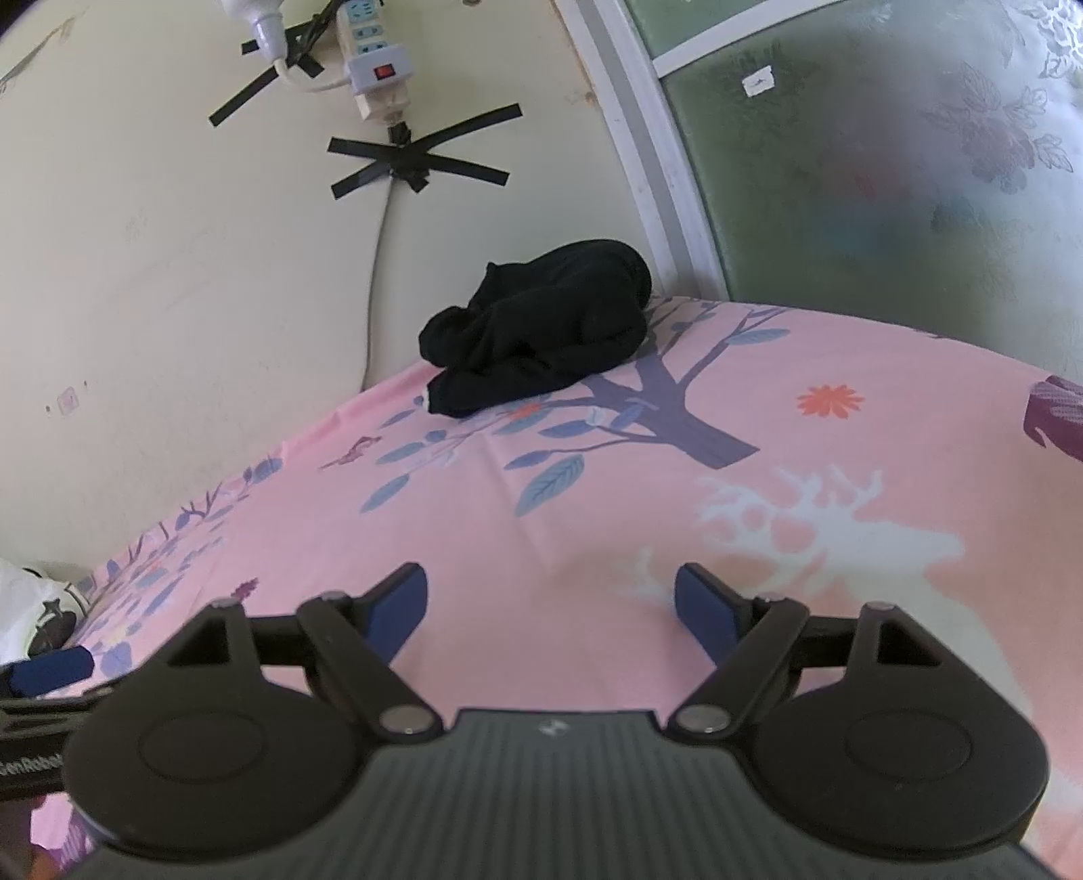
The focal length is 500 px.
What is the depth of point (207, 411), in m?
0.474
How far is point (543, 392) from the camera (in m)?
0.363
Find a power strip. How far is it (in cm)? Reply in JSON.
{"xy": [378, 66], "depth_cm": 36.8}
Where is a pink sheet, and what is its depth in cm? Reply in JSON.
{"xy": [836, 462], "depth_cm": 18.2}
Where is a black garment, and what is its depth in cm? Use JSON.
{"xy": [558, 319], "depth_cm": 35.1}
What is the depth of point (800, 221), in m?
0.387
